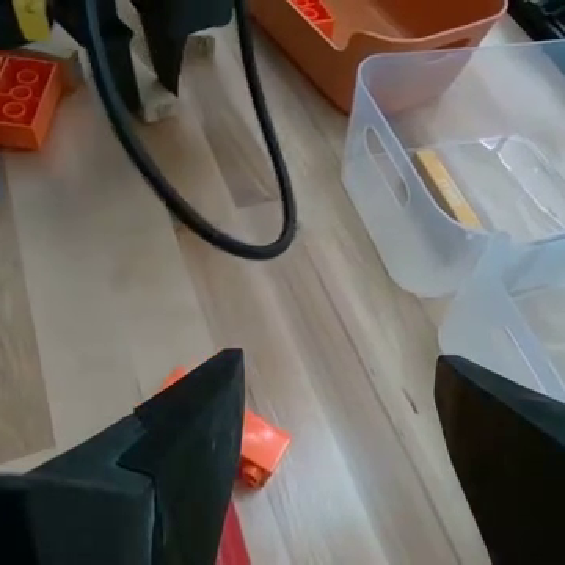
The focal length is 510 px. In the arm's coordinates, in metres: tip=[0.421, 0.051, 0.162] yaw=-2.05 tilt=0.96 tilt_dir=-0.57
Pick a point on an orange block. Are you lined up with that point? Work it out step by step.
Orange block: at (256, 440)
Where the gripper would land if lowered straight down: (272, 515)
Offset right in the image ≈ -0.011 m
Offset up in the image ≈ 0.026 m
Image right, in the arm's axes = (cos(yaw), sin(yaw)) = (cos(-2.05), sin(-2.05)) = (-0.461, -0.887)
Image up, in the arm's axes = (-sin(yaw), cos(yaw)) = (0.887, -0.461)
Move = offset right × image right + offset up × image up = -0.011 × (-0.461, -0.887) + 0.026 × (0.887, -0.461) = (0.028, -0.002) m
New position = tip + move = (0.421, 0.051) + (0.028, -0.002) = (0.449, 0.049) m
Length of the move = √(0.028² + (-0.002)²) = 0.028 m
Lined up (within 0.02 m)? 0.028 ≥ 0.02, so no
